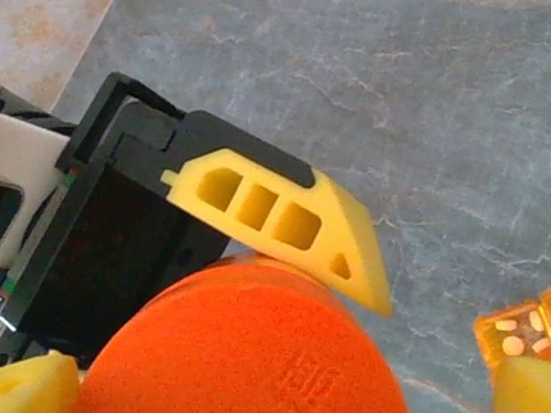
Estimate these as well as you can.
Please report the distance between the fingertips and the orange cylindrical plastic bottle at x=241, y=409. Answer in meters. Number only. 0.013
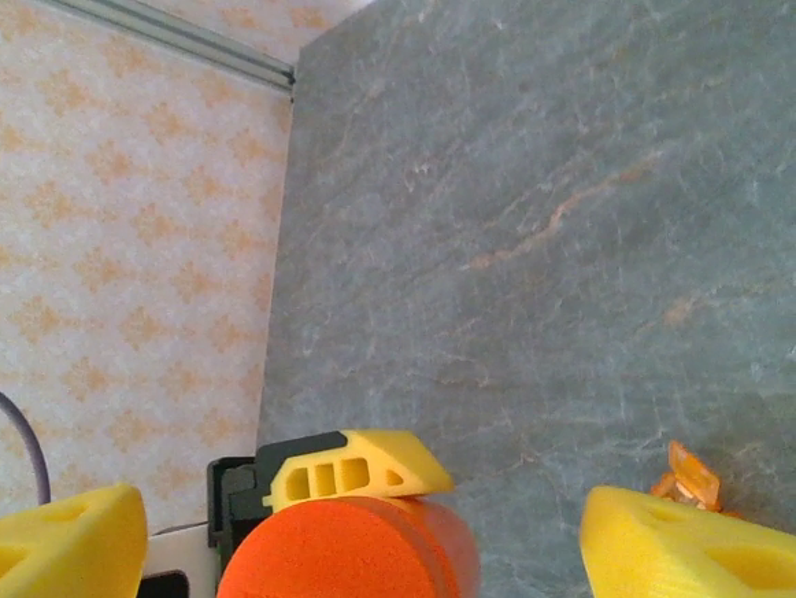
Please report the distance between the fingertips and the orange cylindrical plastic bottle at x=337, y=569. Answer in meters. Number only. 0.026
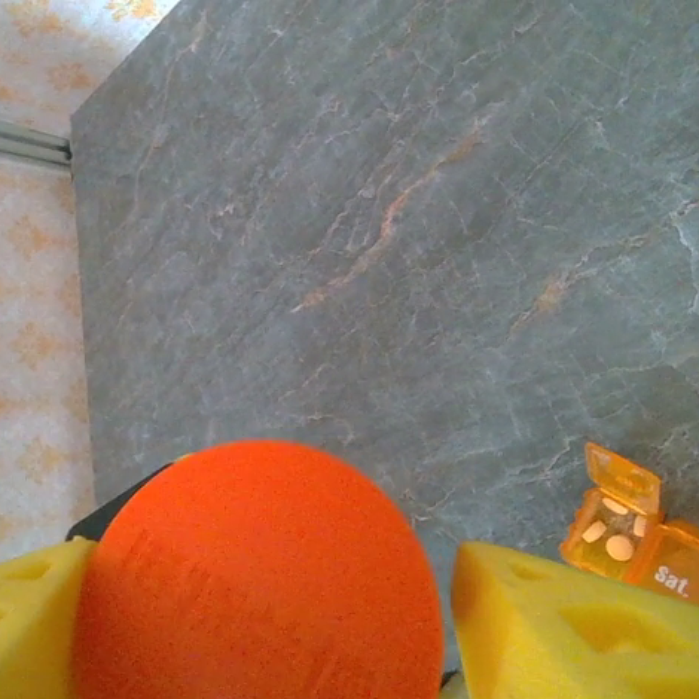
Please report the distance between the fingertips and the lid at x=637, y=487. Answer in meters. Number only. 0.198
